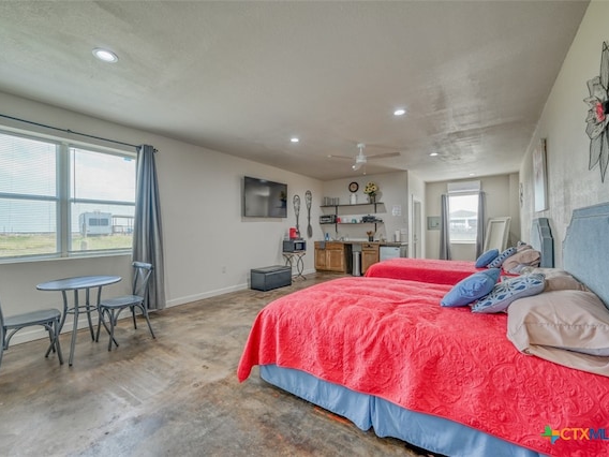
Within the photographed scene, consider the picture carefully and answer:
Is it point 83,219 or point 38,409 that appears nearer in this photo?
point 38,409

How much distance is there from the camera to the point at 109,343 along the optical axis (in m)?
2.74

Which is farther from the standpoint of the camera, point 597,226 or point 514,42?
point 514,42

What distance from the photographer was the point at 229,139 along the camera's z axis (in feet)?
14.5

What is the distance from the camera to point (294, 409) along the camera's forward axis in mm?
1901

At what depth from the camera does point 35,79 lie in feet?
8.27

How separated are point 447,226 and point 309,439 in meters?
8.15

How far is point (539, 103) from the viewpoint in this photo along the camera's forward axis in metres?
3.31

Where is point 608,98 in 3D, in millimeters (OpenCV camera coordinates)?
(1632, -702, 1591)

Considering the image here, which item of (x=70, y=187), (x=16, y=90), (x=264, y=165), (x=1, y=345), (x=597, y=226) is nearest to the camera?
(x=597, y=226)

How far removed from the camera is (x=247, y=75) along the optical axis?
8.38ft

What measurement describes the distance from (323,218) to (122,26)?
649 centimetres

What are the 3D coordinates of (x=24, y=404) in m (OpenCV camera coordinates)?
(-2.00, 1.25, 1.87)

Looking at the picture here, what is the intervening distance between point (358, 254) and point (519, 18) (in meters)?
5.73

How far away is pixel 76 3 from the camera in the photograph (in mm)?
1665

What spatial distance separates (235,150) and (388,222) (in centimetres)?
431

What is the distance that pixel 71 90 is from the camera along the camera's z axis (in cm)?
274

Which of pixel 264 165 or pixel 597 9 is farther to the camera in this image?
pixel 264 165

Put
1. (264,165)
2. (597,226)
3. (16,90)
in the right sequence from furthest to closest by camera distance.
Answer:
(264,165), (16,90), (597,226)

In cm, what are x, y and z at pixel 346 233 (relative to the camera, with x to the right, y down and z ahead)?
(119, 14, 800)

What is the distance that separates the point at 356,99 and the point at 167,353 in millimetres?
3318

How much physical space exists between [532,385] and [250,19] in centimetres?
259

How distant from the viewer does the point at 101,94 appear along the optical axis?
2.85 metres
